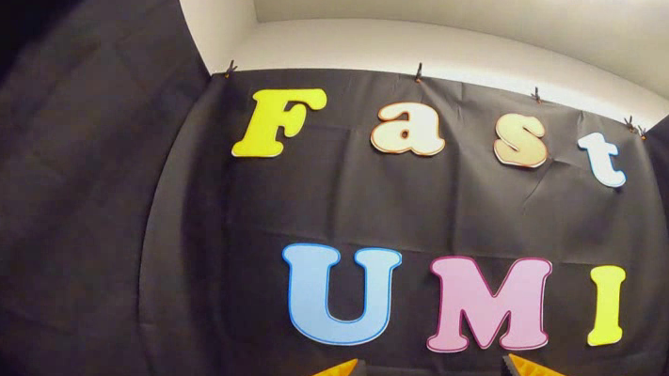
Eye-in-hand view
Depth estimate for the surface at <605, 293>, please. Somewhere near 56.0 centimetres.
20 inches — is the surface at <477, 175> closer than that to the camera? No
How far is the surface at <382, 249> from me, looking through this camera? That's 78.3 centimetres.
